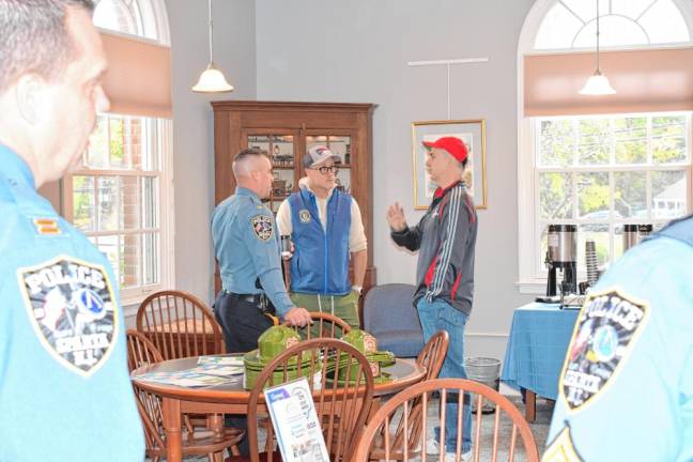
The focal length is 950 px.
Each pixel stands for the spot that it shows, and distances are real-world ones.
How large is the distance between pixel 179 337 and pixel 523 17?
4.02 m

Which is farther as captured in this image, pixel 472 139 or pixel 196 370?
pixel 472 139

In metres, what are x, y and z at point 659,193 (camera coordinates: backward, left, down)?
(-7.02, -2.32, -0.28)

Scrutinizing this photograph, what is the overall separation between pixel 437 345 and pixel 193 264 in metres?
3.39

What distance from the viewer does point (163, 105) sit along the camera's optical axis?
20.1ft

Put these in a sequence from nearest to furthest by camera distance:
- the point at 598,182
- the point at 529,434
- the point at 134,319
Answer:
the point at 529,434 < the point at 134,319 < the point at 598,182

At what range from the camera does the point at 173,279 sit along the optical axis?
20.8 feet

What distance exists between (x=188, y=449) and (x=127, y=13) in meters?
3.40

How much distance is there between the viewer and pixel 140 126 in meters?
6.19

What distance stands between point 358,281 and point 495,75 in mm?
2395

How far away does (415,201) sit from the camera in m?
7.36

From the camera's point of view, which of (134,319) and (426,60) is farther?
(426,60)

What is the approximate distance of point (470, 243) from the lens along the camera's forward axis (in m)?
4.62

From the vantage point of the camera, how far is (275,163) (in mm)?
6953

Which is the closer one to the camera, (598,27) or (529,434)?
(529,434)

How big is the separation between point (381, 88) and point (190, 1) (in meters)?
1.66

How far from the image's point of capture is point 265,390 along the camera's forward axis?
2482 millimetres

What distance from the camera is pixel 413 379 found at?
3420 millimetres

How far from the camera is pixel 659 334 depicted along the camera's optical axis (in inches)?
31.0

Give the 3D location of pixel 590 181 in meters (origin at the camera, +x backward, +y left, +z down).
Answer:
(-7.11, -1.83, -0.37)

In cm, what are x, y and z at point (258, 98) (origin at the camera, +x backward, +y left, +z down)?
(-758, 71, -106)

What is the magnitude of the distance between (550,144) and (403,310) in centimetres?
170

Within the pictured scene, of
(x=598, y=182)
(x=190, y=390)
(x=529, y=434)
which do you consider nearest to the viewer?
(x=529, y=434)
